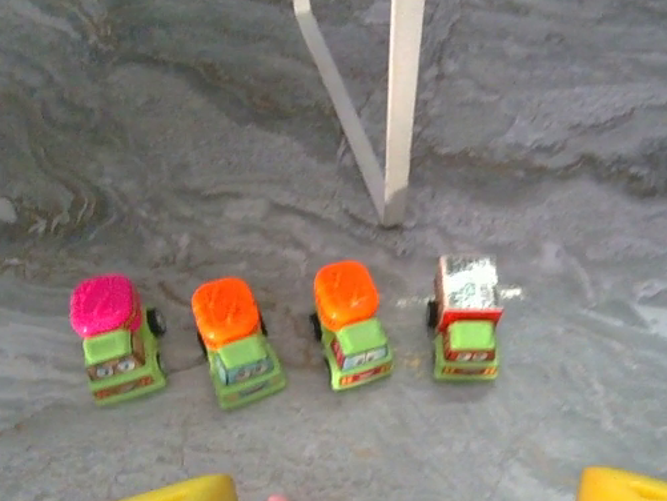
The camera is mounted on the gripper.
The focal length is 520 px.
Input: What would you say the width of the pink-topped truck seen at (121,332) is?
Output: 3.7 cm
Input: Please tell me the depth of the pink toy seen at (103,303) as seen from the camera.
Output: 21.8 cm
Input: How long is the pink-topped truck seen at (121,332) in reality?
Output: 5.5 cm
